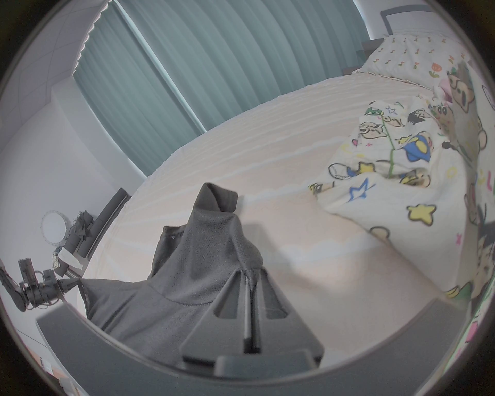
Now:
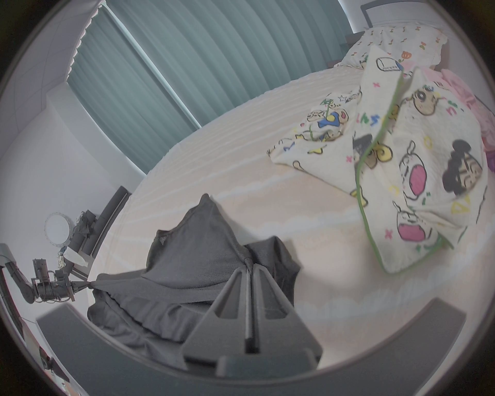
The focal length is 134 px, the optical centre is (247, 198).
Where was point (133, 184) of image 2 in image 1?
[133, 186]
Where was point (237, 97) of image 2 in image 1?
[246, 101]
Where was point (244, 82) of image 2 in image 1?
[254, 86]
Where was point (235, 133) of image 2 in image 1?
[247, 142]
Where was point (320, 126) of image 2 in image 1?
[411, 159]
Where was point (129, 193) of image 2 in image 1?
[129, 196]
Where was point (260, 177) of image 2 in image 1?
[302, 236]
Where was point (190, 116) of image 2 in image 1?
[196, 119]
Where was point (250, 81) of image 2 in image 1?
[261, 85]
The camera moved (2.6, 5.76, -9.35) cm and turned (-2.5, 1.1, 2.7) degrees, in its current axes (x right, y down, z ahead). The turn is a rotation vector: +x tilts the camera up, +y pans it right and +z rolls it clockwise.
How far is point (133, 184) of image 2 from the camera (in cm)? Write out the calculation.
Match in image 1: (133, 186)
Lens distortion: too large to triangulate
Depth by eye ≈ 188.0 cm
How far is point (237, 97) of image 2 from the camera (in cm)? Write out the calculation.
Match in image 1: (246, 101)
Lens distortion: too large to triangulate
Depth by eye ≈ 111.3 cm
